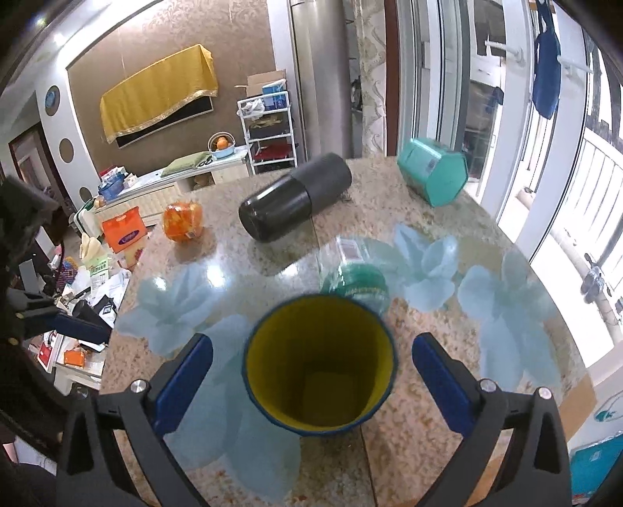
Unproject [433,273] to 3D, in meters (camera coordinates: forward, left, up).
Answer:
(0.277, -0.152, -0.009)

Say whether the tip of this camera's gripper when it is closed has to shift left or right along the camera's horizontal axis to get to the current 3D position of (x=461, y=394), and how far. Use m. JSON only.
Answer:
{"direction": "right", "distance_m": 0.050}

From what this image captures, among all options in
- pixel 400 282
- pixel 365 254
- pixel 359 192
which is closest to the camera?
pixel 365 254

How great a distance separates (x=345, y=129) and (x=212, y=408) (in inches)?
66.21

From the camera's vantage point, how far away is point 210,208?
43.4 cm

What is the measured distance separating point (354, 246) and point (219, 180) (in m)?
1.662

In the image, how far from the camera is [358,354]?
0.160 meters

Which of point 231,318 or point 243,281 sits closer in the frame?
point 231,318

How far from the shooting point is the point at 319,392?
19.4 cm

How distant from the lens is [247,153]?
153.2cm

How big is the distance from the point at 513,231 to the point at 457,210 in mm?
521

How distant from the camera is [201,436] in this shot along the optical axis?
0.167 m

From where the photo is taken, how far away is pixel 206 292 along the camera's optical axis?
0.289m

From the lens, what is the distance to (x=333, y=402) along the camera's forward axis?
0.187 m

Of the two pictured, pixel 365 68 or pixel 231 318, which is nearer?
pixel 231 318

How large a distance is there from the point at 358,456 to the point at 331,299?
0.146 m

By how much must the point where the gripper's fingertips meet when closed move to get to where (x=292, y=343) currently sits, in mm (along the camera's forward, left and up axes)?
(23, 15, -15)

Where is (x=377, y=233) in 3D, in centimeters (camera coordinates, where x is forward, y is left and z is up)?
(33.5, -9.1, 4.6)

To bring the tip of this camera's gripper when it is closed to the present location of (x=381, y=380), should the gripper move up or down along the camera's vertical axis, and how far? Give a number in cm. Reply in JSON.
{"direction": "down", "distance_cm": 2.4}

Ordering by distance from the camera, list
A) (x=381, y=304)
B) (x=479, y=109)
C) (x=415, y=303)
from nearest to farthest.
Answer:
(x=381, y=304) → (x=415, y=303) → (x=479, y=109)

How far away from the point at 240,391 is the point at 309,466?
3.85 inches

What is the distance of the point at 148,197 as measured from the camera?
1584mm

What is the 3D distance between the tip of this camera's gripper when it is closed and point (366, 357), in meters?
0.049

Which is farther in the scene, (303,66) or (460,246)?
(303,66)

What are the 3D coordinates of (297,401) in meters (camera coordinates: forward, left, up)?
(0.183, 0.014, -0.117)

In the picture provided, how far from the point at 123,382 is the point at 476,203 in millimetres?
639

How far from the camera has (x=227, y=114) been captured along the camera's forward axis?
5.034 ft
